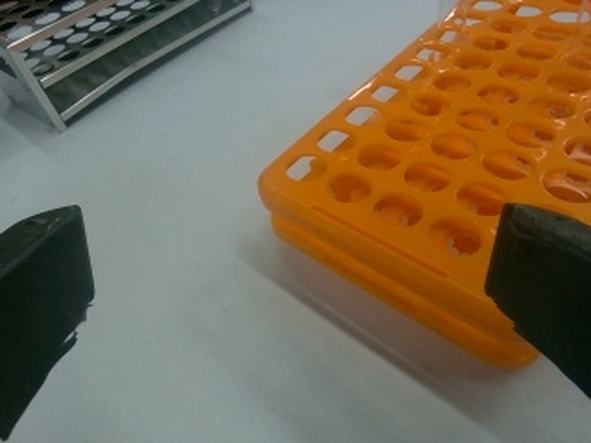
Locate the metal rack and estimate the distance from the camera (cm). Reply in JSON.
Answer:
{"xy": [98, 43], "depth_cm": 31.7}

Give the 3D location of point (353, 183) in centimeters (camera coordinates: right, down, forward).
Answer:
(2.4, -1.6, 17.3)

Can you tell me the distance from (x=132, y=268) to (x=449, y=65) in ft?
0.66

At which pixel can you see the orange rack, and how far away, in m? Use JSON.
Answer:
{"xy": [479, 139], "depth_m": 0.179}

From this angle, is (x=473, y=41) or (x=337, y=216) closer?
(x=337, y=216)

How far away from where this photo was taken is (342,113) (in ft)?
0.66

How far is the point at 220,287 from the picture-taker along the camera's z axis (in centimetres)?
20.0

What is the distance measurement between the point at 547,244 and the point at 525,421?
10.9cm

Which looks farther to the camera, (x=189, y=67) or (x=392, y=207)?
(x=189, y=67)

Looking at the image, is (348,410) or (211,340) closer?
(348,410)

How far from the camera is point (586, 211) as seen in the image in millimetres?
148

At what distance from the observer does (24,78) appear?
275mm

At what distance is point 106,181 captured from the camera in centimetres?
26.4

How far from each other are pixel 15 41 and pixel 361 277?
0.28 metres

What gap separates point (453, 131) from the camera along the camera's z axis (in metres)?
0.18

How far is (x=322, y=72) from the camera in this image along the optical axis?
324mm

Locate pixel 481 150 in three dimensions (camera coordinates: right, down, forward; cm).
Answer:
(7.7, -3.0, 17.4)

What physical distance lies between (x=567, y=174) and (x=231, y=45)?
0.31m

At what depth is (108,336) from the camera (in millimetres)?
186
